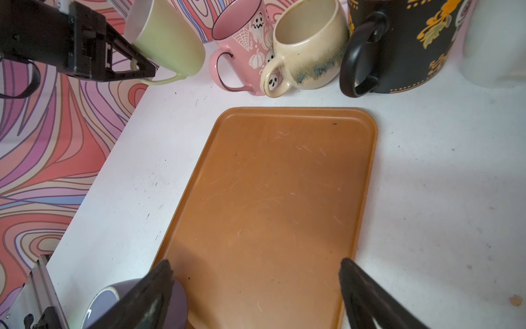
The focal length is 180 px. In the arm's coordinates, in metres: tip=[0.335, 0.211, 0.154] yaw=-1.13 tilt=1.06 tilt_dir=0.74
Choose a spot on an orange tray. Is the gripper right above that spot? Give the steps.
Orange tray: at (262, 234)
Spot straight below the gripper: (308, 271)
Error right in the picture ≈ -0.054 m
Error up in the picture ≈ 0.041 m
Picture right, in the arm's axes = (cos(yaw), sin(yaw)) = (cos(-1.13), sin(-1.13)) = (0.427, -0.904)
Picture up, in the arm's axes = (-sin(yaw), cos(yaw)) = (0.904, 0.427)
Move = error right × picture right + error up × picture up = -0.054 × (0.427, -0.904) + 0.041 × (0.904, 0.427) = (0.014, 0.066) m
Target = tip + move = (0.335, 0.211) + (0.014, 0.066) = (0.349, 0.277) m
Distance to move = √(0.014² + 0.066²) = 0.067 m
Lined up (within 0.02 m)? 0.067 ≥ 0.02, so no
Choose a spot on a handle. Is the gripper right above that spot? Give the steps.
Handle: at (369, 32)
Spot straight below the gripper: (308, 271)
Error right in the picture ≈ 0.105 m
Error up in the picture ≈ 0.173 m
Picture right, in the arm's axes = (cos(yaw), sin(yaw)) = (cos(-1.13), sin(-1.13)) = (0.427, -0.904)
Picture up, in the arm's axes = (-sin(yaw), cos(yaw)) = (0.904, 0.427)
Move = error right × picture right + error up × picture up = 0.105 × (0.427, -0.904) + 0.173 × (0.904, 0.427) = (0.201, -0.021) m
Target = tip + move = (0.335, 0.211) + (0.201, -0.021) = (0.536, 0.190) m
Distance to move = √(0.201² + (-0.021)²) = 0.202 m
Lined up (within 0.02 m)? 0.202 ≥ 0.02, so no
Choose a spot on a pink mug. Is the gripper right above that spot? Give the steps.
Pink mug: at (242, 30)
Spot straight below the gripper: (308, 271)
Error right in the picture ≈ -0.019 m
Error up in the picture ≈ 0.261 m
Picture right, in the arm's axes = (cos(yaw), sin(yaw)) = (cos(-1.13), sin(-1.13)) = (0.427, -0.904)
Picture up, in the arm's axes = (-sin(yaw), cos(yaw)) = (0.904, 0.427)
Move = error right × picture right + error up × picture up = -0.019 × (0.427, -0.904) + 0.261 × (0.904, 0.427) = (0.228, 0.129) m
Target = tip + move = (0.335, 0.211) + (0.228, 0.129) = (0.563, 0.340) m
Distance to move = √(0.228² + 0.129²) = 0.262 m
Lined up (within 0.02 m)? 0.262 ≥ 0.02, so no
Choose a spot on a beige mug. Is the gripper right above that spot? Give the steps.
Beige mug: at (315, 63)
Spot straight below the gripper: (308, 271)
Error right in the picture ≈ 0.057 m
Error up in the picture ≈ 0.217 m
Picture right, in the arm's axes = (cos(yaw), sin(yaw)) = (cos(-1.13), sin(-1.13)) = (0.427, -0.904)
Picture up, in the arm's axes = (-sin(yaw), cos(yaw)) = (0.904, 0.427)
Move = error right × picture right + error up × picture up = 0.057 × (0.427, -0.904) + 0.217 × (0.904, 0.427) = (0.221, 0.041) m
Target = tip + move = (0.335, 0.211) + (0.221, 0.041) = (0.556, 0.252) m
Distance to move = √(0.221² + 0.041²) = 0.225 m
Lined up (within 0.02 m)? 0.225 ≥ 0.02, so no
